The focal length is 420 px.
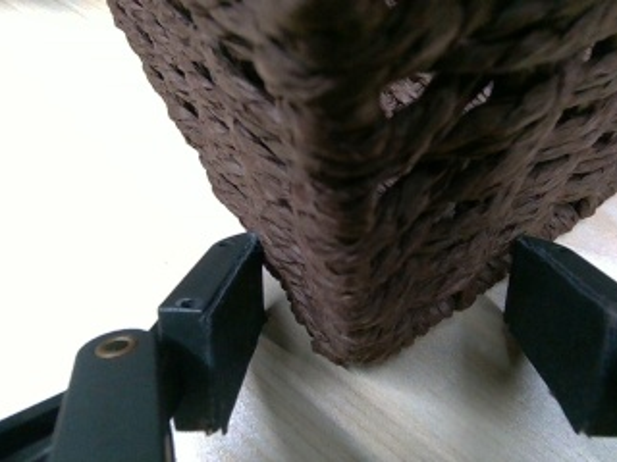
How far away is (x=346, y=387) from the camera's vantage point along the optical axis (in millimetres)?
97

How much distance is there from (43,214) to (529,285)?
0.424 feet

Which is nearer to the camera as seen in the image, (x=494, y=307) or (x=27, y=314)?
(x=494, y=307)

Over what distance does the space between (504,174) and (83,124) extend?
0.138m

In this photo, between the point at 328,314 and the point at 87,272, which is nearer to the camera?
the point at 328,314

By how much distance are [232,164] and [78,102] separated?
0.099 metres

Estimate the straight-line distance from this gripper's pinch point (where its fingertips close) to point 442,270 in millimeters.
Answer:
43

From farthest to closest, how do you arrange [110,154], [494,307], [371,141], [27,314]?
[110,154], [27,314], [494,307], [371,141]

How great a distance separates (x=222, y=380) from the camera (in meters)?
0.068

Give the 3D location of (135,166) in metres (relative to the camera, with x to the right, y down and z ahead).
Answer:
(-0.052, -0.020, 0.133)

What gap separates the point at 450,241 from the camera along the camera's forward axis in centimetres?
6.0

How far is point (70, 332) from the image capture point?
0.108m

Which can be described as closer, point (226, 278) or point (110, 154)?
point (226, 278)

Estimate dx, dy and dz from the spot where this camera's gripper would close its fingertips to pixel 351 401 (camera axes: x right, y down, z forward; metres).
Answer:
(-0.009, 0.032, -0.016)

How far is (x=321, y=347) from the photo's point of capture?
0.301ft

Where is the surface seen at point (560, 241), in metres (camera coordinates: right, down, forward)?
(0.061, 0.003, 0.097)

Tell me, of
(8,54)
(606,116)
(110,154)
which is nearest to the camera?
(606,116)

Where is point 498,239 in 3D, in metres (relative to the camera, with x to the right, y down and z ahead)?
(0.036, 0.002, 0.077)

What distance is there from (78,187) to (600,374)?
138 mm

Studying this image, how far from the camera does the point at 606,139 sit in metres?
0.073

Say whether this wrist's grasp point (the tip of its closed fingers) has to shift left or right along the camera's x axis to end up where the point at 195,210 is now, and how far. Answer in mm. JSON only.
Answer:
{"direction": "left", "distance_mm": 50}

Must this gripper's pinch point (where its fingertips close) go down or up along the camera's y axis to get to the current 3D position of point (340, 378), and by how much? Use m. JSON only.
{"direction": "down", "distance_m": 0.028}

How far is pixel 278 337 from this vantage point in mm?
103

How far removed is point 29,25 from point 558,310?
0.679 ft

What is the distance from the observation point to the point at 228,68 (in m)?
0.043

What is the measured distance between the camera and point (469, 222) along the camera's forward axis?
58mm

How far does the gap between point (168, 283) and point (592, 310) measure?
95mm
